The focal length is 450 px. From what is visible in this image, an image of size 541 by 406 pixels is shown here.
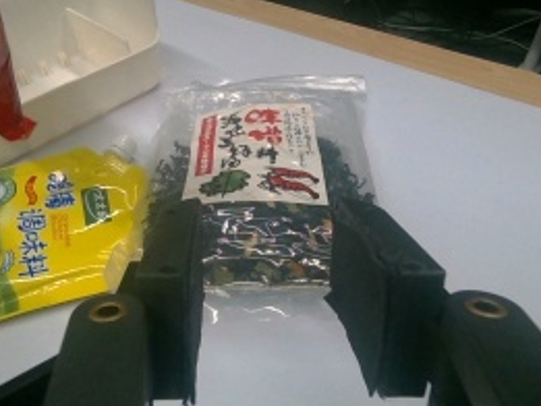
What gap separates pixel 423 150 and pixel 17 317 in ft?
1.078

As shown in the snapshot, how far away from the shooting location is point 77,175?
1.151 feet

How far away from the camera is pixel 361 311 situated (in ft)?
0.276

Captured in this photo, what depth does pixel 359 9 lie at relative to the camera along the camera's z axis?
1819 millimetres

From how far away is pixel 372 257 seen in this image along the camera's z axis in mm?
79

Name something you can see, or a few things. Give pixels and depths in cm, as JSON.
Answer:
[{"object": "white compartment tray", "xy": [50, 50], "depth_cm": 48.0}]

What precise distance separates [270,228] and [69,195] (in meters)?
0.159

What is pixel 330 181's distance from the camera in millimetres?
325

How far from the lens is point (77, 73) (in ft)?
1.608

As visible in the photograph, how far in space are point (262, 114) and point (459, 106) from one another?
18.4 centimetres

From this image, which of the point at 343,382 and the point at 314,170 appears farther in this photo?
the point at 314,170

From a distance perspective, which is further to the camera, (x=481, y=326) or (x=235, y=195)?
(x=235, y=195)

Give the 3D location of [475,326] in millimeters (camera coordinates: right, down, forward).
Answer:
(29, 17, 66)

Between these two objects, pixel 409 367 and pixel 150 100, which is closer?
pixel 409 367

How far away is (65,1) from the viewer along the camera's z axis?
46.8cm

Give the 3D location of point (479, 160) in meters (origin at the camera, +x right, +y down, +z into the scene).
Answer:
(0.164, -0.034, 0.371)

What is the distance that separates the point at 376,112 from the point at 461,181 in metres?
0.103

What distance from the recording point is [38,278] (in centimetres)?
28.1
